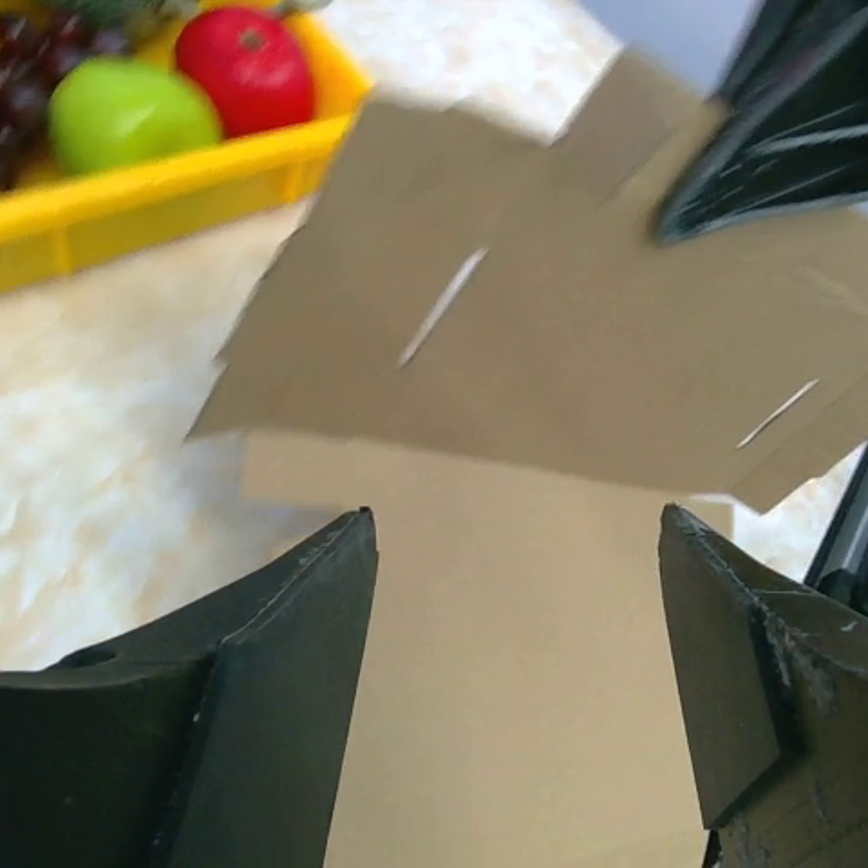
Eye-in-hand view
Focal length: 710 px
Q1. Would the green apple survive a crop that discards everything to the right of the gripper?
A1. yes

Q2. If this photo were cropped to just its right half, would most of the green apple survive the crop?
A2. no

